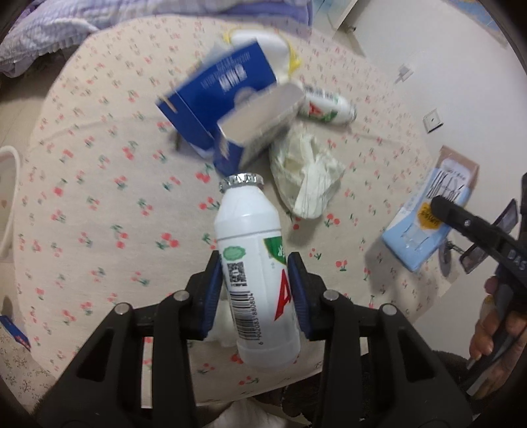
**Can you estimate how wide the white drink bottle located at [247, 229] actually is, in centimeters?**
3.2 centimetres.

